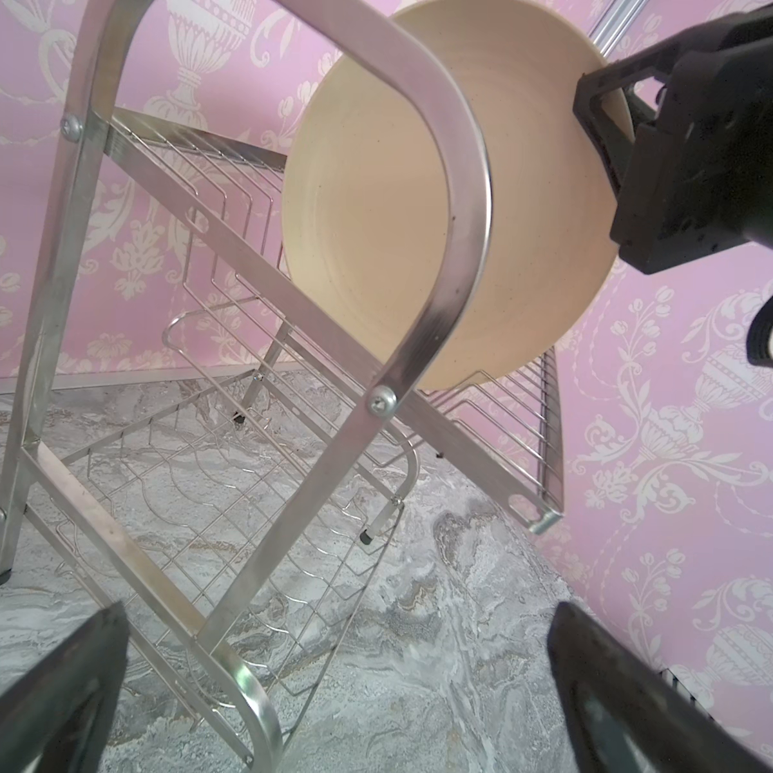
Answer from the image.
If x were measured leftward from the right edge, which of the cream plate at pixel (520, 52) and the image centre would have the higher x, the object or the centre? the centre
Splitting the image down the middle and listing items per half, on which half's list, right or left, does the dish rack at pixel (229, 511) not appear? right
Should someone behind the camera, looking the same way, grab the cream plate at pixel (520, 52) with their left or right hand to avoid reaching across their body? right
